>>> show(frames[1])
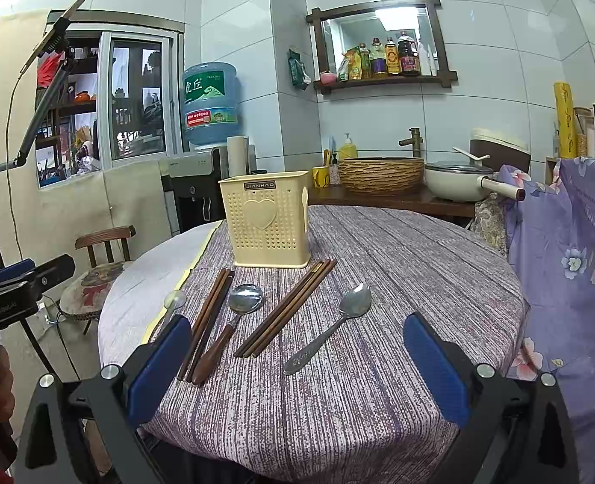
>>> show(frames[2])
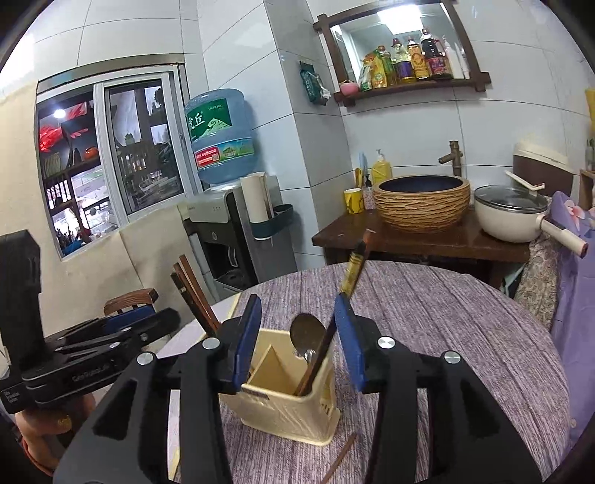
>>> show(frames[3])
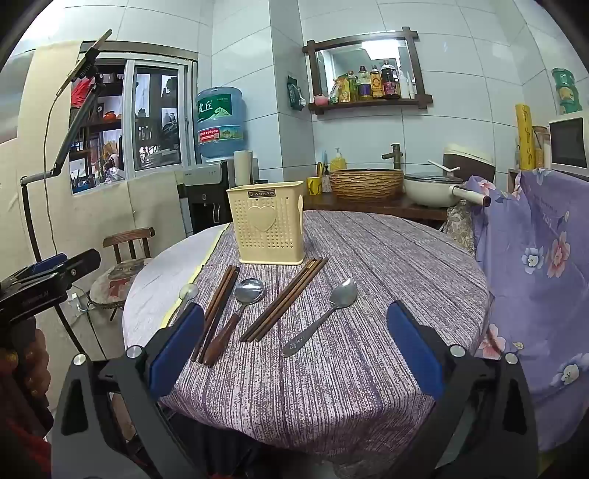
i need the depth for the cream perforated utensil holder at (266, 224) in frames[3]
about 42 cm
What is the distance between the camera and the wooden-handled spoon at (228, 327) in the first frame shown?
about 29 cm
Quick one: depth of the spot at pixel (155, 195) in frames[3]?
about 100 cm
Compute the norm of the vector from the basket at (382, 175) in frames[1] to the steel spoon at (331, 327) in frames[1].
about 77 cm
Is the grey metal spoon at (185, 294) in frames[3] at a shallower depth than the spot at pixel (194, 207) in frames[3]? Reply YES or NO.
YES
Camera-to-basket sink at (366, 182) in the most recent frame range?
about 92 cm
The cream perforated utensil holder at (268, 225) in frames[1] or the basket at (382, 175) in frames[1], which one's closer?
the cream perforated utensil holder
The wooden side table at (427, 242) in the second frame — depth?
about 61 cm
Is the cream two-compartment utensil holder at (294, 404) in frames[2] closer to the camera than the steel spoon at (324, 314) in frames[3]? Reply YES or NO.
YES
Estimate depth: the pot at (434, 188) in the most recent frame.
about 74 cm
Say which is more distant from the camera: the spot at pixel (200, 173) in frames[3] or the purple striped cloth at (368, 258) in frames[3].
the spot at pixel (200, 173) in frames[3]
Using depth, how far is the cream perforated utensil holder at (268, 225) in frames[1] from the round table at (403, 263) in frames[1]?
about 23 cm
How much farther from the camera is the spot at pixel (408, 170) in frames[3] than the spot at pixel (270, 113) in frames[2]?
34 cm
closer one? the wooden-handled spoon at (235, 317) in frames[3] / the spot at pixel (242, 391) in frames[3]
the spot at pixel (242, 391) in frames[3]
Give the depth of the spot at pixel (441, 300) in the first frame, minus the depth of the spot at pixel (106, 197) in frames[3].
-46 cm
